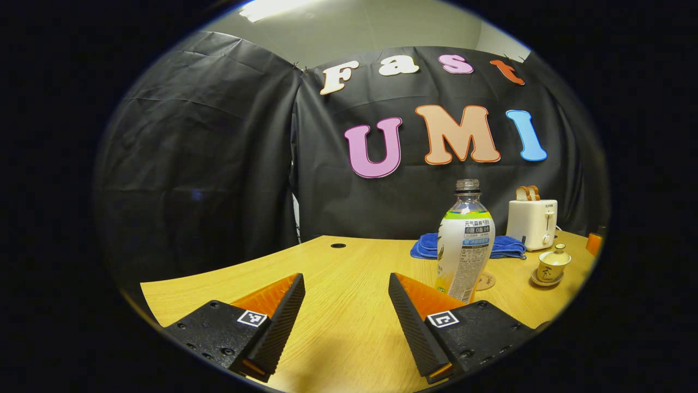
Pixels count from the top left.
Between point [412, 147] and the counter seen at [337, 305], the one that comes first in depth is the counter seen at [337, 305].
Point [263, 263] and the counter seen at [337, 305] are 11.6 inches apart.
distance from point [429, 230] to point [412, 147] is roughly 17.2 inches
Looking through the camera, point [401, 292] is about 4.2 inches away.
From the viewpoint of this photo, point [300, 196] is 33.9 inches away.
When point [263, 263] and point [429, 230] are compared by distance to the camera, the closer is point [263, 263].
Checking point [443, 175] against point [366, 80], the one with less depth is point [443, 175].
Between point [401, 292] and point [300, 196], the distance is 32.1 inches.
